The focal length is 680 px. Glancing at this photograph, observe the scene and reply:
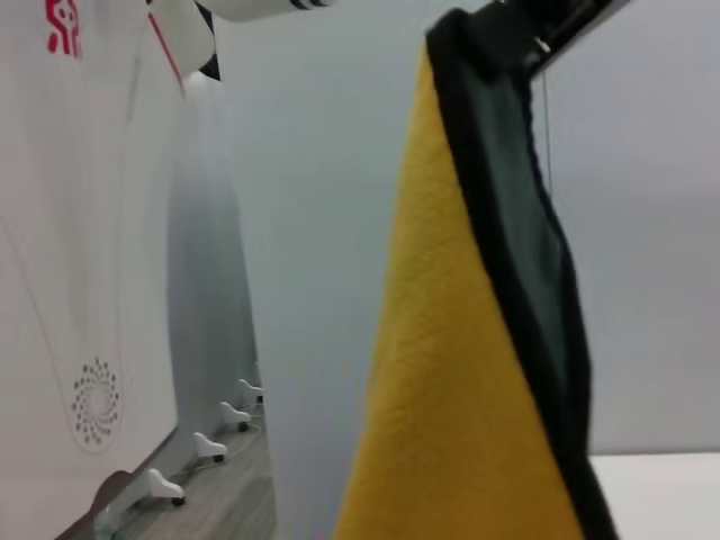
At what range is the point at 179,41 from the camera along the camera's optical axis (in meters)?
0.475

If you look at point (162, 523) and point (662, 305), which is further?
point (162, 523)

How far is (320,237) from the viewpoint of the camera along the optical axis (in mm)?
894

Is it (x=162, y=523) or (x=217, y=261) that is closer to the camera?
(x=162, y=523)

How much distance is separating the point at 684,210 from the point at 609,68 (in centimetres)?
19.3

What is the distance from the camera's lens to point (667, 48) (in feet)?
2.639

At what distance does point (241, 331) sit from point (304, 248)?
2.595m

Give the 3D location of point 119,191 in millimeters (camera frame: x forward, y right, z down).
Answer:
(375, -135, -44)

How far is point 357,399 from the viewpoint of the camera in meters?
0.922

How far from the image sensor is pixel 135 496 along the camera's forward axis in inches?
99.27

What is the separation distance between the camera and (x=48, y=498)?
0.996 ft

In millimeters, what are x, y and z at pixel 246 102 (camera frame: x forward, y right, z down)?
(879, -155, -218)

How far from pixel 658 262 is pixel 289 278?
465 mm

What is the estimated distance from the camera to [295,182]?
2.912 ft

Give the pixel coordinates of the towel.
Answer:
(471, 395)

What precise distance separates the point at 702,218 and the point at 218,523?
78.05 inches

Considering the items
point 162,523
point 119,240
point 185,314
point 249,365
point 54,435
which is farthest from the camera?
point 249,365

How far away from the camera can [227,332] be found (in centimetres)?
325.9
